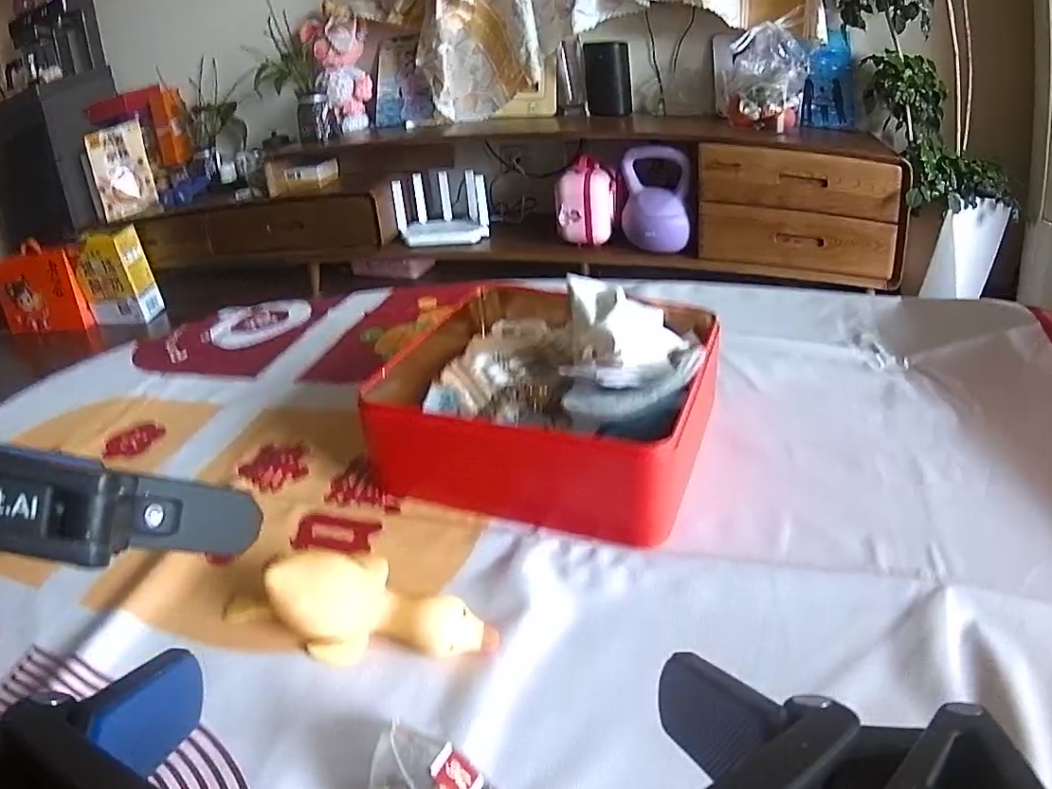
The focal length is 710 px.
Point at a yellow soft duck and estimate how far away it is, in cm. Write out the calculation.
Pixel: (331, 597)
Endpoints: (264, 598), (495, 631)
Span in pixels = sqrt((495 - 264)**2 + (631 - 598)**2) = 233 px
Actual span ~ 10.8 cm
Distance from the camera = focal length * actual span / span in pixels = 710 * 10.8 / 233 = 32.9 cm
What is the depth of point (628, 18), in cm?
152.0
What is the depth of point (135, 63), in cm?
203.7
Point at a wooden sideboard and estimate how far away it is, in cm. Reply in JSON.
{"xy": [815, 203], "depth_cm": 136.1}
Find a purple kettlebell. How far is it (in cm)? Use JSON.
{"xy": [657, 220], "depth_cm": 155.2}
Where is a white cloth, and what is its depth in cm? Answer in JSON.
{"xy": [899, 533], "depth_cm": 33.2}
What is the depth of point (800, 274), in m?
1.48
